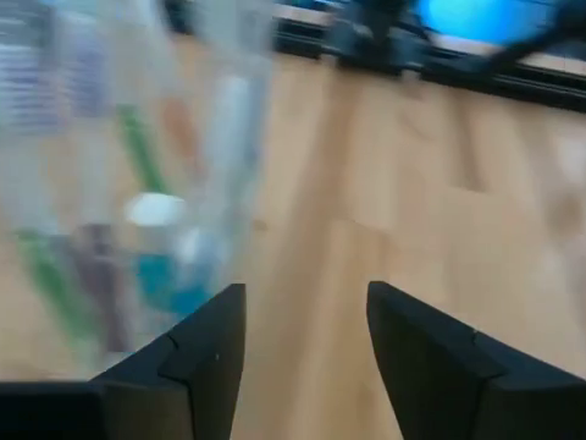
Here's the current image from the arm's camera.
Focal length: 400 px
### I need to know: is the spot at pixel (407, 62) nearer the camera than the spot at pixel (260, 220) is?
No.

### dist the spot at pixel (559, 270) to the spot at pixel (200, 313)? In mm, please. Just the number.
328

### Say how much deeper the spot at pixel (307, 388) sits than the spot at pixel (200, 313). In mm, please. Just the number.
144

